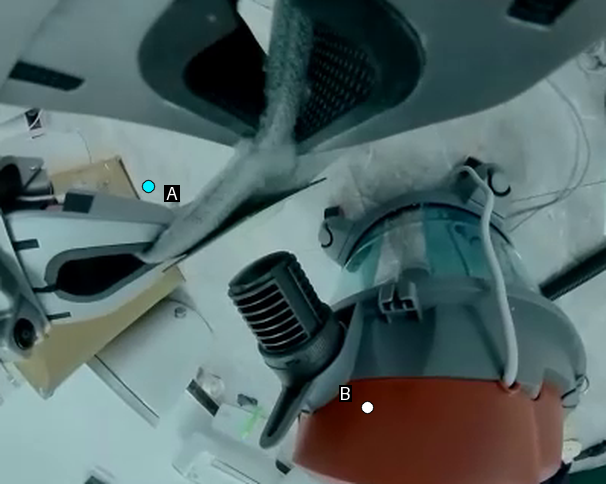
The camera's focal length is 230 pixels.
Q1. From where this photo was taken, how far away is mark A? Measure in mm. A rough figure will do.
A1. 699 mm

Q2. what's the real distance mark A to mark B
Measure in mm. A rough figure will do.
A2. 870 mm

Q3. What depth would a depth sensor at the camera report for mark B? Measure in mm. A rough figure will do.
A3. 115 mm

